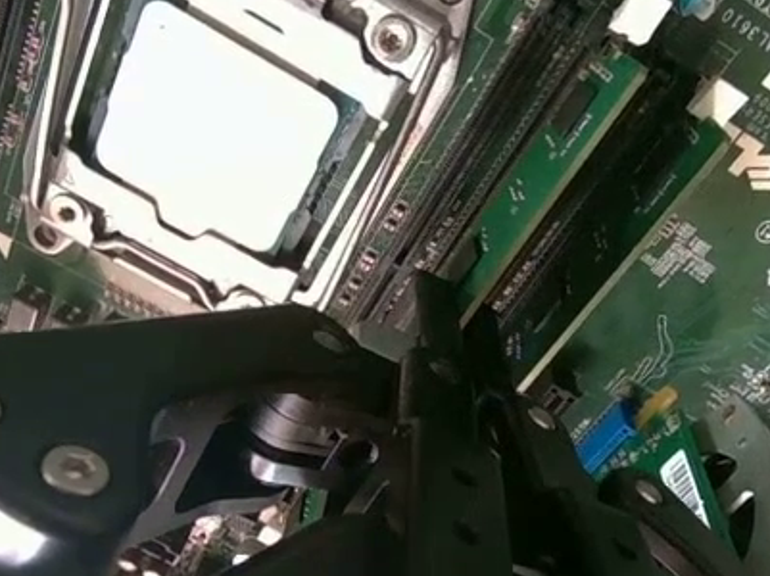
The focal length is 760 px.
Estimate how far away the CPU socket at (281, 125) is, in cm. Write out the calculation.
Real size ≈ 7.8 cm
Edges: (49, 69), (411, 157)
Size in pixels = √((411 - 49)² + (157 - 69)²) = 373 px
Distance from the camera = focal length × real size / size in pixels = 760 × 7.8 / 373 = 15.9 cm
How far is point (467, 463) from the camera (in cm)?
9.9
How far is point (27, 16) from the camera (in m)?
0.15
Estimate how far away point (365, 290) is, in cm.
17.8
